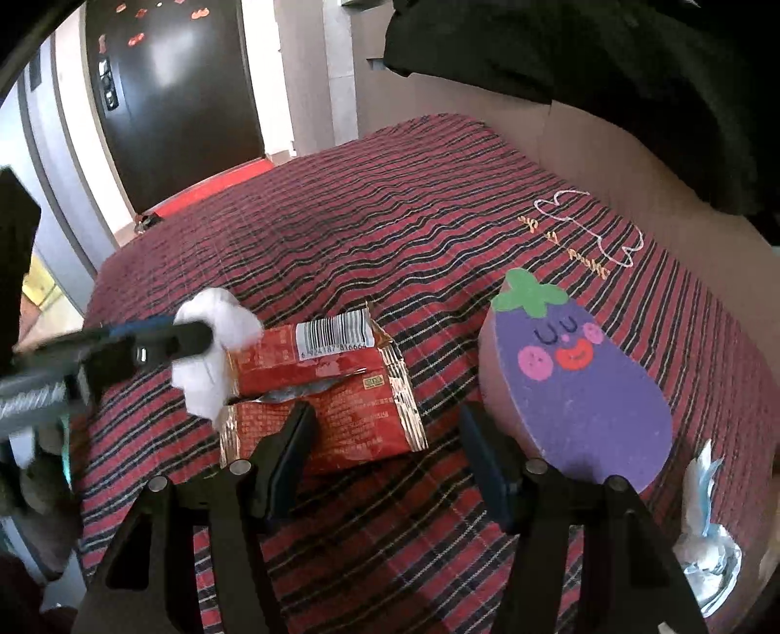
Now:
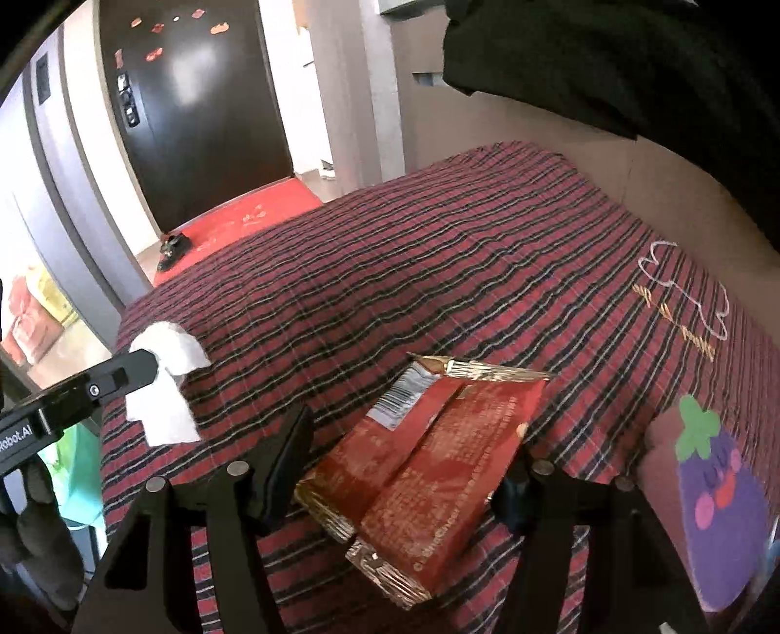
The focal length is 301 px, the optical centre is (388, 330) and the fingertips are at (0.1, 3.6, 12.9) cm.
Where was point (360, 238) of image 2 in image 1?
[291, 195]
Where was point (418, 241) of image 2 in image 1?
[334, 193]
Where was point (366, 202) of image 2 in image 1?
[300, 167]
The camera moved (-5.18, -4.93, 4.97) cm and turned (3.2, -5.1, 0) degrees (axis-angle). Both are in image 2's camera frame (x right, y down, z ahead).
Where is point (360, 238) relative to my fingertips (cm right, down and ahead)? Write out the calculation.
Match in image 1: (291, 195)
Lens distortion: too large to triangulate
Estimated depth: about 22.7 cm
Right of the camera: about -2.2 cm
Down from the camera: about -7.2 cm
From the fingertips = (right, down, depth) - fingertips = (-2.2, -7.2, 22.7) - (0.1, 3.6, 12.9) = (-2.3, -10.8, 9.8) cm
Between the fingers? no
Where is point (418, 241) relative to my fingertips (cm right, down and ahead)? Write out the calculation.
Match in image 1: (334, 193)
Lens distortion: too large to triangulate
Estimated depth: about 21.6 cm
Right of the camera: about 2.2 cm
Down from the camera: about -6.6 cm
From the fingertips = (right, down, depth) - fingertips = (2.2, -6.6, 21.6) - (0.1, 3.6, 12.9) = (2.1, -10.2, 8.7) cm
Between the fingers? no
